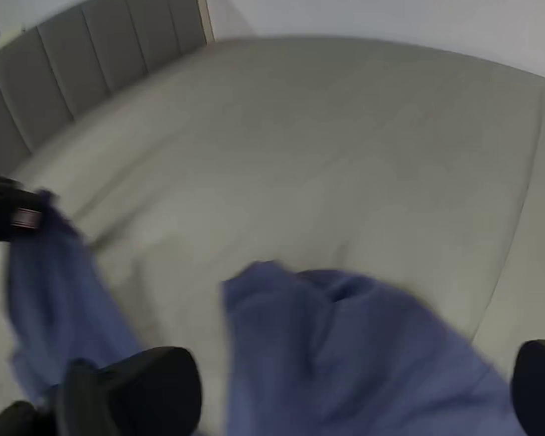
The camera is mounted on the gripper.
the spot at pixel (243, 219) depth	295 millimeters
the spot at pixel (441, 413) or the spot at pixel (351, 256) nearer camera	the spot at pixel (441, 413)
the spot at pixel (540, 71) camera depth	458 millimeters
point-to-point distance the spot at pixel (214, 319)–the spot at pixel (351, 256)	129 millimeters
